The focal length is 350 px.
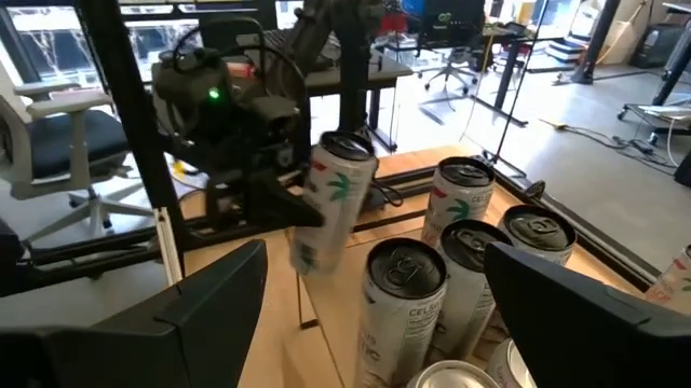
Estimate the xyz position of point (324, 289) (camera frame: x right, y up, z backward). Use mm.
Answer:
(-32, -112, -407)

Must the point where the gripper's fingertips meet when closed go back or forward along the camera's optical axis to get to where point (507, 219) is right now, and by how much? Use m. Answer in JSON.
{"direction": "forward", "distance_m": 0.172}

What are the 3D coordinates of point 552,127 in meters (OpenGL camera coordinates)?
(1.877, 0.620, -3.266)

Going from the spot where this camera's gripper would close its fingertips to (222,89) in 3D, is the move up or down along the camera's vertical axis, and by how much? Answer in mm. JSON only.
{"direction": "up", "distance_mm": 123}

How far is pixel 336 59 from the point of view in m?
1.121

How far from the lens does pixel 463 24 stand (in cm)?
234.9

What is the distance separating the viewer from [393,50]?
238.5 centimetres

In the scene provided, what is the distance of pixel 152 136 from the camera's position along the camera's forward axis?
0.507 meters

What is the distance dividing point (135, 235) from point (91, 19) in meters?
0.382

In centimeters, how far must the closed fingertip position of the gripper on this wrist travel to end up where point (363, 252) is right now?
35.3

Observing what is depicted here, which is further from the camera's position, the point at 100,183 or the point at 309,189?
the point at 100,183

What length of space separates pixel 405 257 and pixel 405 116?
10.525ft

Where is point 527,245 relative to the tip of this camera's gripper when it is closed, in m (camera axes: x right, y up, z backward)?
(0.119, -0.020, -0.149)

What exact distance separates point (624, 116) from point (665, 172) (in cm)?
107.2

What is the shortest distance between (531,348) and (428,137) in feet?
9.930

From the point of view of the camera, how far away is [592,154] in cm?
286.9

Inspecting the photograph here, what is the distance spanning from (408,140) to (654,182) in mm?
1839

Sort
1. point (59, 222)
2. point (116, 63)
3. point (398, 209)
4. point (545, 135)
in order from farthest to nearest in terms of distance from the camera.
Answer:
point (545, 135), point (59, 222), point (398, 209), point (116, 63)

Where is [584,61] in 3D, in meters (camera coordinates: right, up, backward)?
(2.972, 1.687, -4.433)

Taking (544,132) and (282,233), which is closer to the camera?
(282,233)

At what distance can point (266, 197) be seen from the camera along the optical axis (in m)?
0.334

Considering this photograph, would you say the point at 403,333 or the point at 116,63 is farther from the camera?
the point at 116,63

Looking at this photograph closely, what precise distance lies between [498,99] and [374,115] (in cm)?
140.8

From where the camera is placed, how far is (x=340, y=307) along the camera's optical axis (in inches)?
15.30

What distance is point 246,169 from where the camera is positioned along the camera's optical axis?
33.2 cm

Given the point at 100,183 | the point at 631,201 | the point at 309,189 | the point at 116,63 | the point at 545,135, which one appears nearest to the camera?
the point at 309,189

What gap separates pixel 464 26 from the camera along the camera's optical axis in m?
2.366
